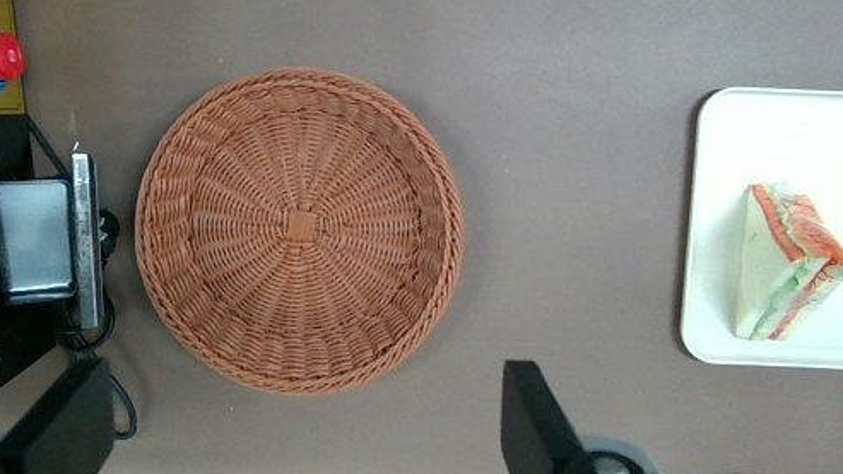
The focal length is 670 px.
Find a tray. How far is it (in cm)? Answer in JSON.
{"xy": [826, 142], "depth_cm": 62.2}
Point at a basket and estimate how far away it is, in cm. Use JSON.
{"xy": [301, 216], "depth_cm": 62.2}
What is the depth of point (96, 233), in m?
0.575
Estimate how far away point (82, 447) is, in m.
0.132
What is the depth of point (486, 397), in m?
0.650
